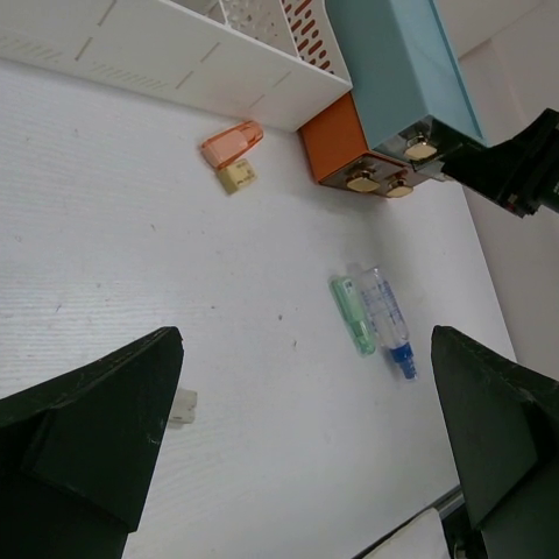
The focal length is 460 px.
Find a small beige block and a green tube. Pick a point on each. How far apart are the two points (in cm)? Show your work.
Small beige block: pixel (236, 175), depth ~ 39.9 cm
Green tube: pixel (345, 291), depth ~ 46.6 cm
Gap in the image plane ~ 14.2 cm
Depth gap = 46.6 - 39.9 = 6.7 cm
Straight-line distance = sqrt(gap in the image plane**2 + depth gap**2) = sqrt(14.2**2 + 6.7**2) = 15.7 cm
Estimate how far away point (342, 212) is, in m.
0.53
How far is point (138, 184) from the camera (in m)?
0.33
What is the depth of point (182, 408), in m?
0.29
